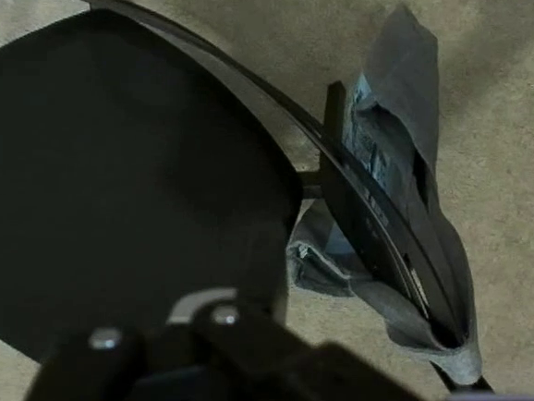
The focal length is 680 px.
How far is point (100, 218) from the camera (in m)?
0.799
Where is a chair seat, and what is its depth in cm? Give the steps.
Location: (78, 192)
Edge pixels: (1, 338), (193, 61)
Size in the image = √((193 - 1)² + (338 - 61)²) = 337 px
Physical size ≈ 42.1 cm
Depth = focal length · physical size / size in the image = 680 · 42.1 / 337 = 84.9 cm
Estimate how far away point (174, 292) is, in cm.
86.1
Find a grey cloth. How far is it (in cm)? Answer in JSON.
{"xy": [390, 118], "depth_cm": 66.9}
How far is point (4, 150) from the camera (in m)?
0.757
